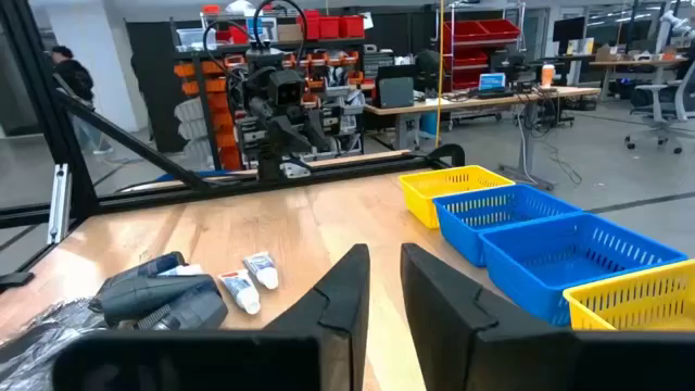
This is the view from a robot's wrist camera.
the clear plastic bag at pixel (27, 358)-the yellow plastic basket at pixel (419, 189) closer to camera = The clear plastic bag.
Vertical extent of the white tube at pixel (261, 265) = 2.0cm.
